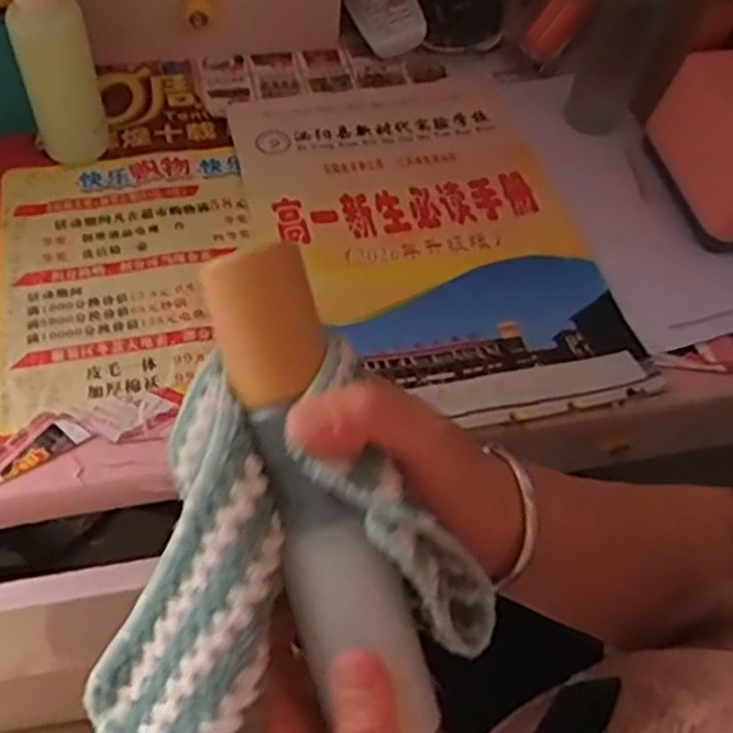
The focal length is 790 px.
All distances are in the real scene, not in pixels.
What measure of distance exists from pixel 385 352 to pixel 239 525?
0.702 ft

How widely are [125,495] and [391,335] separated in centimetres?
17.1

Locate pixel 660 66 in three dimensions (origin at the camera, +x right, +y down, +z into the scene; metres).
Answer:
(0.214, -0.219, 0.572)

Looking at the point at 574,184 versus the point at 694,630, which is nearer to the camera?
the point at 694,630

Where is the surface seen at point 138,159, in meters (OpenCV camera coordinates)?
(-0.158, -0.143, 0.529)

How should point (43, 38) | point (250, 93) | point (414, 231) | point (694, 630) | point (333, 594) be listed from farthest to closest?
point (250, 93) → point (414, 231) → point (43, 38) → point (694, 630) → point (333, 594)

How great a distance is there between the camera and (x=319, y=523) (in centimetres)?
27.0

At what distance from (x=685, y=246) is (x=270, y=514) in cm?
38.3

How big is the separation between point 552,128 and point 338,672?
45.9 cm

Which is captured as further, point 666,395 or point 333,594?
point 666,395

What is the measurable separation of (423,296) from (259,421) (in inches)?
9.32

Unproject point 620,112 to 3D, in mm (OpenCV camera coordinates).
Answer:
(196, -197, 610)

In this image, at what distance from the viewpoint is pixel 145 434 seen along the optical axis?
16.39 inches

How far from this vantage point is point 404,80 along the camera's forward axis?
60.7 centimetres

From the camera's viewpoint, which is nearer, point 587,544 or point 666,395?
point 587,544

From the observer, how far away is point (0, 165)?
515 mm

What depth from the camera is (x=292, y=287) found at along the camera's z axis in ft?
0.869

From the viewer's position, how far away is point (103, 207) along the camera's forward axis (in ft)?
1.646

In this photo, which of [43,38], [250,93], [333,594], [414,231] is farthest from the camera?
[250,93]

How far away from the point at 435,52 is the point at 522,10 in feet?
0.298

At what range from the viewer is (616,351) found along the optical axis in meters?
0.472

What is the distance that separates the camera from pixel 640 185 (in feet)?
1.844

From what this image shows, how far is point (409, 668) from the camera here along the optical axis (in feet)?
0.923
